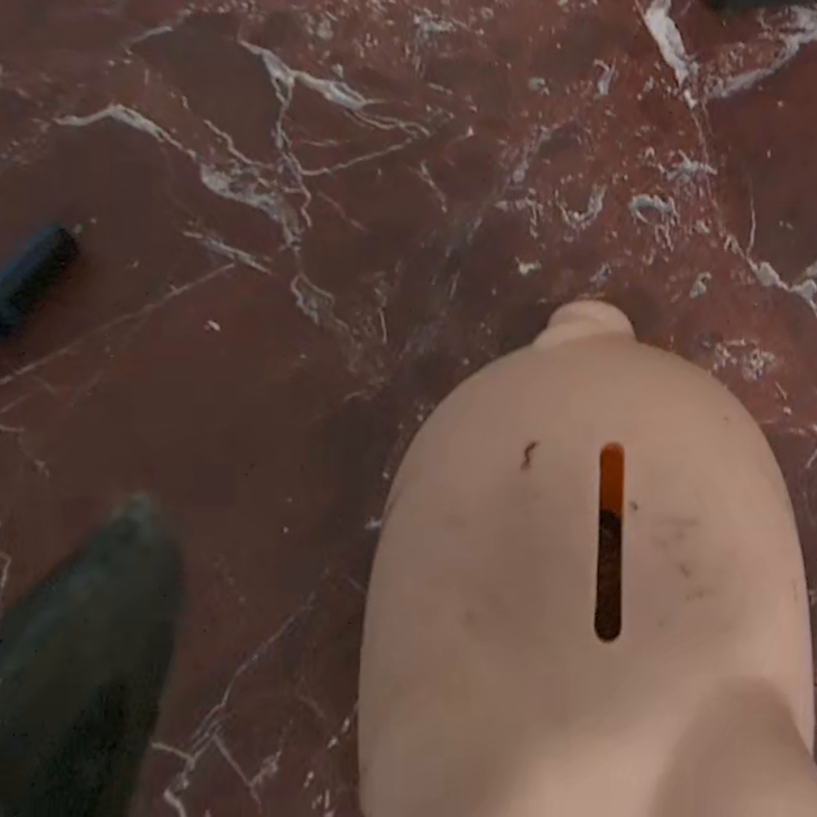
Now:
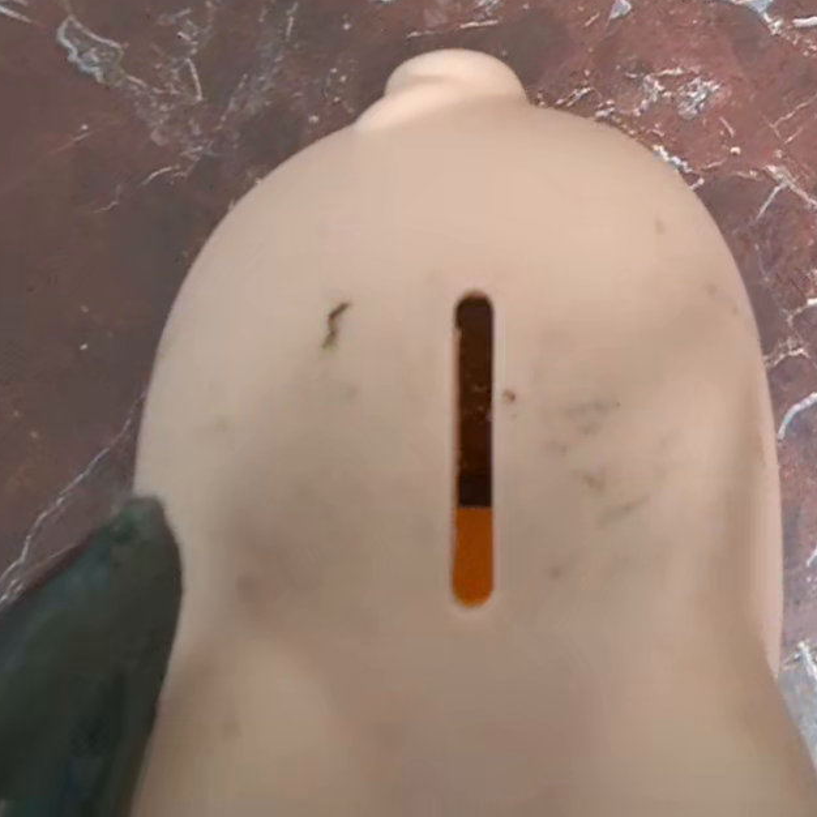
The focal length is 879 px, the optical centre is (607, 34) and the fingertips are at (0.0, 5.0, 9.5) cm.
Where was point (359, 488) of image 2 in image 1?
[540, 558]
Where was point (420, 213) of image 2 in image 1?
[580, 393]
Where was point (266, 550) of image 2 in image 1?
[484, 594]
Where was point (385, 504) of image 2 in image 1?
[556, 568]
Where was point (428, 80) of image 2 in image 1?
[578, 317]
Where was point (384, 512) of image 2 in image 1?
[554, 573]
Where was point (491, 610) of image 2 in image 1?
[619, 643]
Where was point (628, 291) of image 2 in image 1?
[708, 455]
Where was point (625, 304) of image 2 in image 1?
[706, 463]
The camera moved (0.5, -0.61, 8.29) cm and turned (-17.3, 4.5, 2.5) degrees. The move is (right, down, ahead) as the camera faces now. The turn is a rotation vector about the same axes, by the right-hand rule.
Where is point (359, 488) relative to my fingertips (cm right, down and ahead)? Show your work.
In image 1: (540, 558)
Lens distortion: small, but non-square pixels can throw off triangulation
Depth by eye: about 10.3 cm
Right of the camera: about -2.9 cm
Down from the camera: about 5.0 cm
Offset = (right, down, depth) - fingertips = (-2.9, 5.0, 10.3) - (0.0, 5.0, 9.5) = (-2.9, 0.0, 0.8) cm
If I closed now, would that point be between the fingertips? maybe
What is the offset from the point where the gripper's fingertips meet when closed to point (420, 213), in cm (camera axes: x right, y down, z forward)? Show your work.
In image 1: (580, 393)
Lens distortion: small
With the camera's turn undone = (580, 393) rotated by (17.3, -4.5, -2.5) degrees = (524, 113)
Shift in x = 524 - 420 = 104 px
Pixels from centre = 524 - 607 = -83 px
Depth = (focal length * move right - pixels from centre * move ahead) / shift = (879 * 0.5 - (-83) * 8.29) / 104 = (439.5 - (-688.07)) / 104 = 1127.57 / 104 = 10.8 cm
Right of the camera = (x - centre x) * depth / focal length = (420 - 607) * 10.8 / 879 = -2.3 cm
Down from the camera = (y - centre y) * depth / focal length = (213 - 34) * 10.8 / 879 = 2.2 cm
Offset = (right, down, depth) - fingertips = (-2.3, 2.2, 10.8) - (0.0, 5.0, 9.5) = (-2.3, -2.8, 1.3) cm
If I closed now, would that point be between the fingertips? no
